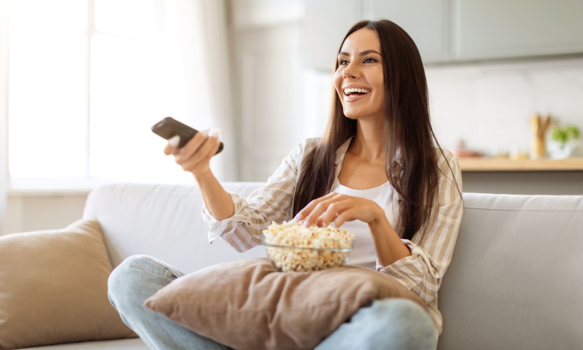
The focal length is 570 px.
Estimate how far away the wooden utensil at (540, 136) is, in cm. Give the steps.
Opposite edges: (541, 115), (535, 158)
Physical span ≈ 27.6 cm
Span in pixels = √((541 - 535)² + (158 - 115)²) = 43 px
Depth = focal length × physical span / span in pixels = 570 × 27.6 / 43 = 365.9 cm
